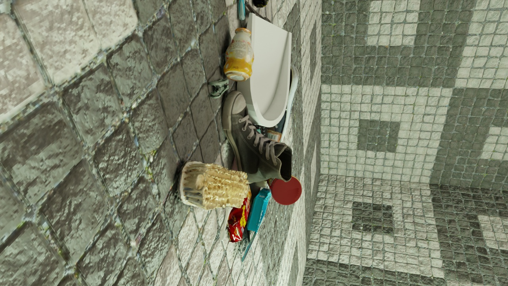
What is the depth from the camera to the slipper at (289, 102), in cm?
117.8
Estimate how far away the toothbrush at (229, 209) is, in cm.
85.9
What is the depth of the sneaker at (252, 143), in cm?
82.7
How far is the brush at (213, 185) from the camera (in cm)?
71.5
